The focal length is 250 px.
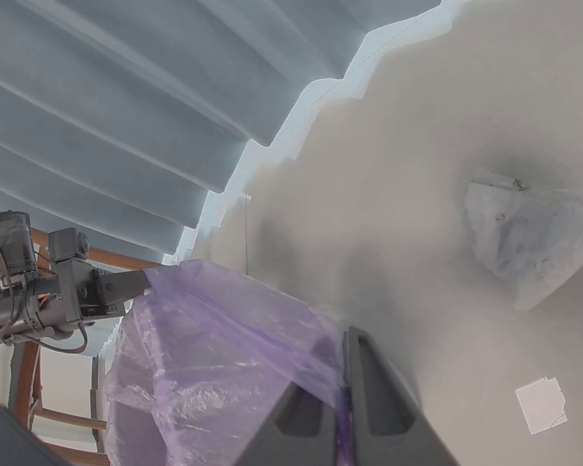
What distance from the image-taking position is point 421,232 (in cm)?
27.1

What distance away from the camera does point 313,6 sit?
345 millimetres

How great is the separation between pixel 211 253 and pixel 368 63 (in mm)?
613

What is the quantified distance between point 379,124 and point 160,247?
0.800 m

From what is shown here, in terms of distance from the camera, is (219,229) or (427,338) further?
(219,229)

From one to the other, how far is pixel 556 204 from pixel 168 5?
0.619 m

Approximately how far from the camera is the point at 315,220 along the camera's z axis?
0.421 m

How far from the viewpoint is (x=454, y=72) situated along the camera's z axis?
0.923 ft

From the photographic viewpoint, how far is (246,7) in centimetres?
35.5

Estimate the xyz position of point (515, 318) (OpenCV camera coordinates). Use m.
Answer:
(0.200, 0.086, 0.171)

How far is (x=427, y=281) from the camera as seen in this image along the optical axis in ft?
0.824

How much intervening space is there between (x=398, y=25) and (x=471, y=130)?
1.059 feet

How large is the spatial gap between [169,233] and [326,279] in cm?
68.3

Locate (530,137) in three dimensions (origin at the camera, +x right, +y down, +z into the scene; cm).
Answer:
(25.8, -10.3, 18.6)

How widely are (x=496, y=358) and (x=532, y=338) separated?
39 mm

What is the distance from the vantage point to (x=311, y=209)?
1.445 ft

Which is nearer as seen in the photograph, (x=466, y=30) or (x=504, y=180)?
(x=504, y=180)

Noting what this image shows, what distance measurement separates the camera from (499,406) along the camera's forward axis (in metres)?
0.159

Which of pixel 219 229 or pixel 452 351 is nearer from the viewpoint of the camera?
pixel 452 351

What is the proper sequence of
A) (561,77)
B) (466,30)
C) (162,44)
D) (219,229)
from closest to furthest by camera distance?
(561,77)
(466,30)
(162,44)
(219,229)

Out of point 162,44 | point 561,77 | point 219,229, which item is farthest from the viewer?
point 219,229

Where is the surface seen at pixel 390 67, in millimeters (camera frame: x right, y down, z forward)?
(175, -313, 391)

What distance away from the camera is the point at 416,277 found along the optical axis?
26.3cm
